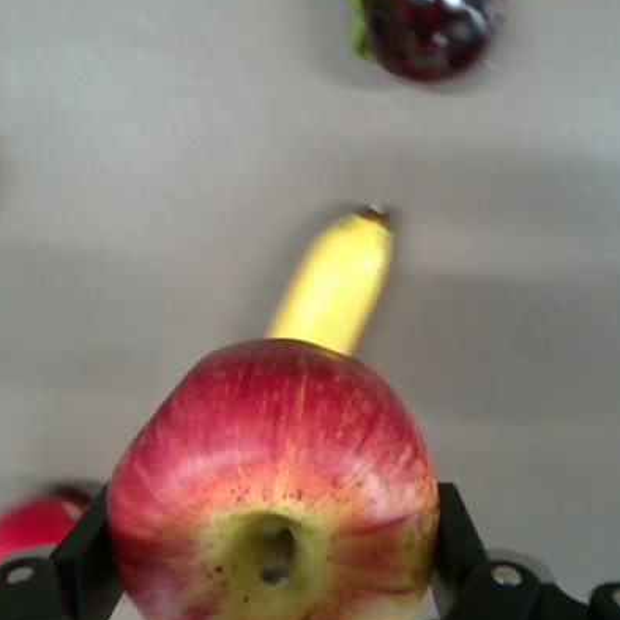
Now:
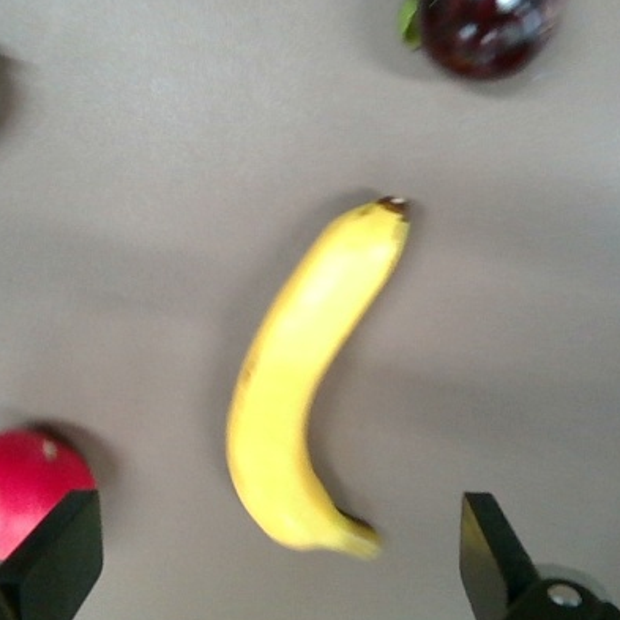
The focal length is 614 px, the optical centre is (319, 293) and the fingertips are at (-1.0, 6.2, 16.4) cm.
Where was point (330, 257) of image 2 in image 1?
[321, 275]
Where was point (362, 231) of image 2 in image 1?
[348, 245]
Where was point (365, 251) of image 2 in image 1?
[354, 263]
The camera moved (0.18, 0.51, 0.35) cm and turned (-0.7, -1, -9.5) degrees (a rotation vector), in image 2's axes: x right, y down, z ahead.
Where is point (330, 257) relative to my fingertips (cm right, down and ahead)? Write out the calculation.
In image 1: (321, 275)
Lens distortion: small
Without the rotation = (321, 275) rotated by (0.7, 1, 9.5) degrees = (335, 269)
Disparity in y = 269 − 257 = 12 px
Pixels from centre = 269 − 293 = -24 px
Depth = (focal length × move down − pixels from centre × move ahead) ÷ disparity = (614 × 0.51 − (-24) × 0.35) ÷ 12 = (313.14 − (-8.4)) ÷ 12 = 321.54 ÷ 12 = 26.8 cm
Right of the camera = (x − centre x) × depth ÷ focal length = (330 − 319) × 26.8 ÷ 614 = 0.5 cm
Down from the camera = (y − centre y) × depth ÷ focal length = (257 − 293) × 26.8 ÷ 614 = -1.6 cm
Offset = (right, down, depth) − fingertips = (0.5, -1.6, 26.8) − (-1.0, 6.2, 16.4) = (1.5, -7.8, 10.4) cm
Between the fingers? no
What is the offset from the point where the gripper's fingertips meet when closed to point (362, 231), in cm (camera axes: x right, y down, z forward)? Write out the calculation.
In image 1: (348, 245)
Lens distortion: small, but the shift is too small to rely on once the turn is undone
Estimated depth ≈ 26.6 cm
Right of the camera = (x − centre x) × depth ÷ focal length = (362 − 319) × 26.6 ÷ 614 = 1.9 cm
Down from the camera = (y − centre y) × depth ÷ focal length = (231 − 293) × 26.6 ÷ 614 = -2.7 cm
Offset = (right, down, depth) − fingertips = (1.9, -2.7, 26.6) − (-1.0, 6.2, 16.4) = (2.9, -8.9, 10.2) cm
Between the fingers? no
